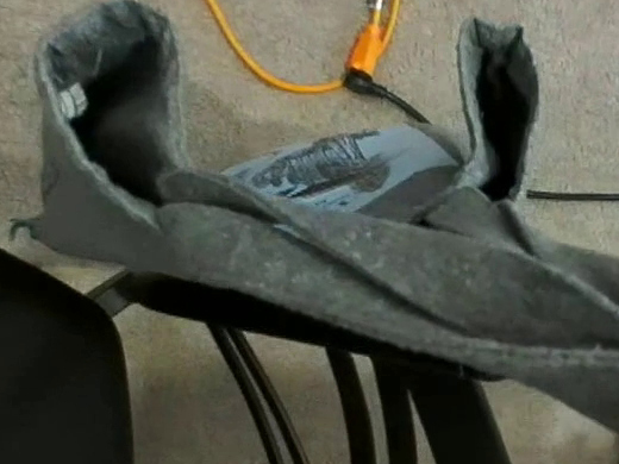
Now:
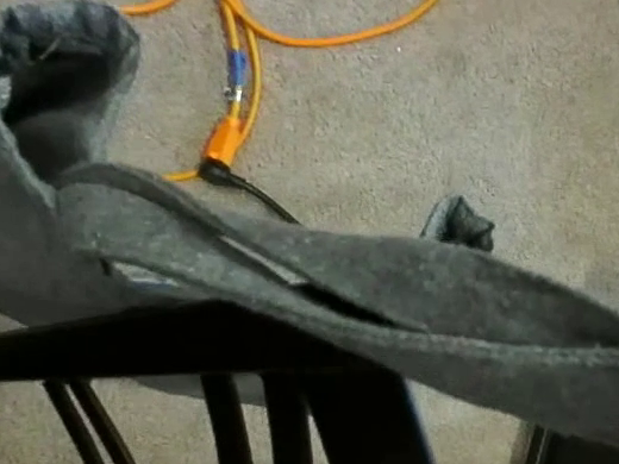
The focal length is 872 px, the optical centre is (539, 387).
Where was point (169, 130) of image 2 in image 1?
[316, 41]
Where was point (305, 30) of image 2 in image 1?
out of view
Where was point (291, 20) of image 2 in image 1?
out of view
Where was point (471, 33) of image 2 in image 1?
out of view
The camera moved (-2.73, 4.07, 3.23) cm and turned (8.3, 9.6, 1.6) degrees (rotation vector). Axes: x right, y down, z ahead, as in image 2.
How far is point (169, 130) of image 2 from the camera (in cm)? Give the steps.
In image 1: (316, 41)
Lens distortion: small
With the camera's turn undone = (316, 41) rotated by (-8.3, -9.6, -1.6) degrees = (158, 173)
Shift in y = 173 - 130 = 43 px
Pixels from centre = 173 - 387 = -214 px
Depth = (focal length · move down - pixels from centre · move ahead) / shift = (872 · 4.07 - (-214) · 3.23) / 43 = (3549.04 - (-691.22)) / 43 = 4240.26 / 43 = 98.6 cm
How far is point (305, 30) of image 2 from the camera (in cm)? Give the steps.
In image 1: out of view, so can't triangulate
Estimated depth ≈ 109.0 cm
